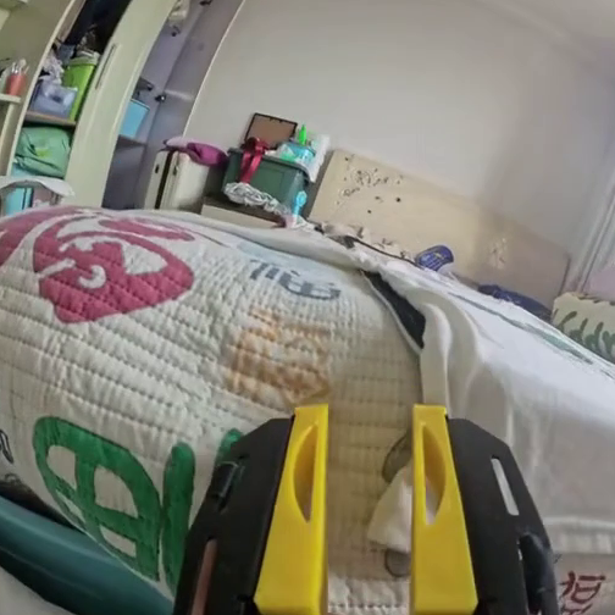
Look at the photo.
- the spot at x=548, y=267 range from camera: 2773 millimetres
- the spot at x=605, y=464 z distance from camera: 201 millimetres
- measured depth of the bed near x=148, y=339: 243 millimetres
